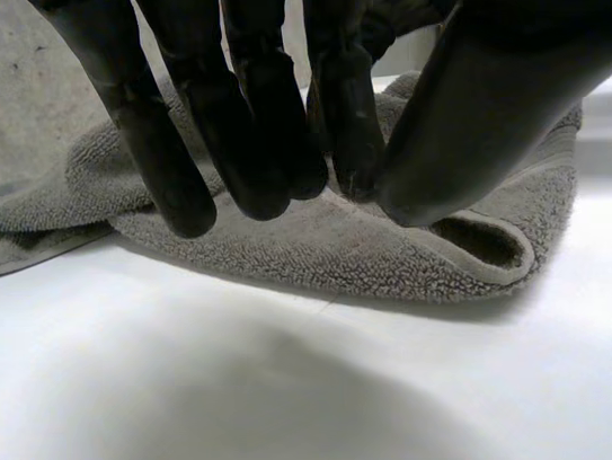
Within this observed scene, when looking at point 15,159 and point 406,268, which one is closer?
point 406,268

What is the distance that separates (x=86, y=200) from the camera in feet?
1.009

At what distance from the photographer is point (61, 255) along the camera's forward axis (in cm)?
33.3

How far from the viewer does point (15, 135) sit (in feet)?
1.874

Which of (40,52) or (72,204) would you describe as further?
(40,52)

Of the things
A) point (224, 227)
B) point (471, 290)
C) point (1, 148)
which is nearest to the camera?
point (471, 290)

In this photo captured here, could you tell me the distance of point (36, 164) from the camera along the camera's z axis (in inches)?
23.35

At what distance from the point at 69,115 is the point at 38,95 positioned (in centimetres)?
4.2

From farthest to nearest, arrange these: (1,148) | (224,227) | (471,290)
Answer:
(1,148)
(224,227)
(471,290)

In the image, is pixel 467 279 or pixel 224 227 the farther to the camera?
pixel 224 227

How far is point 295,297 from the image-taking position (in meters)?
0.213

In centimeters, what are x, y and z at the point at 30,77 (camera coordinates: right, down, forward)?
(-35.3, -19.7, 57.4)

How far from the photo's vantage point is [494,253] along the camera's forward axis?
17.9 centimetres

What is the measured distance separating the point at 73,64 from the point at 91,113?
0.218 feet

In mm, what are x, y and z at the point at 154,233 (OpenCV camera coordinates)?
(-97, 2, 288)

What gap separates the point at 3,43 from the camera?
54.9cm

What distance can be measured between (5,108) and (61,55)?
102 mm

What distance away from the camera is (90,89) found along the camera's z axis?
0.629 m

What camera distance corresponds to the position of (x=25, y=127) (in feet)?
1.896

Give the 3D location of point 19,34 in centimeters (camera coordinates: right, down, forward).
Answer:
(-35.9, -24.6, 56.0)

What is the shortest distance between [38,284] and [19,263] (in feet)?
0.151

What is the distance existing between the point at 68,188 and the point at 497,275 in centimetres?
27.9

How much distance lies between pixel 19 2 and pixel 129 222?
44.3 centimetres
